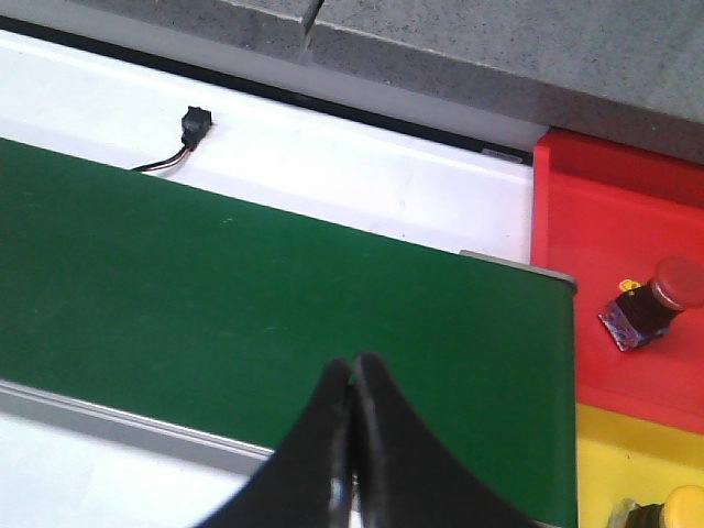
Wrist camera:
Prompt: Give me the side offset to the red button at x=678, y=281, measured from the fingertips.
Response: From here, 208 millimetres right.

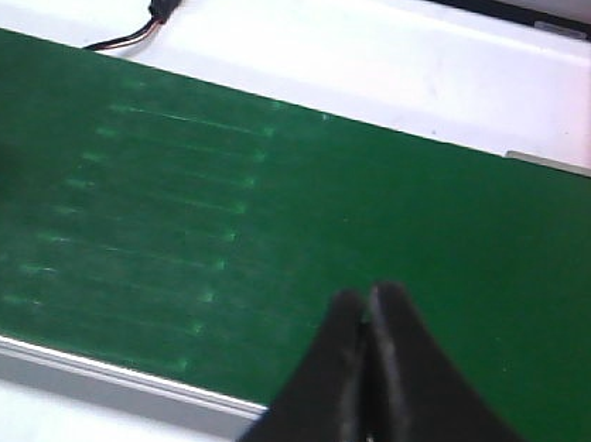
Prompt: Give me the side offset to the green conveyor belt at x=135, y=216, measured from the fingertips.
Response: From here, 104 millimetres left.

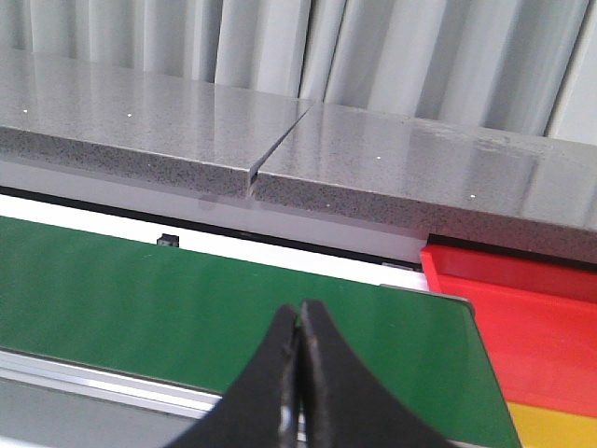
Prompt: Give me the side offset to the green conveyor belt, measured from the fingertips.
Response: From here, 97 millimetres left.

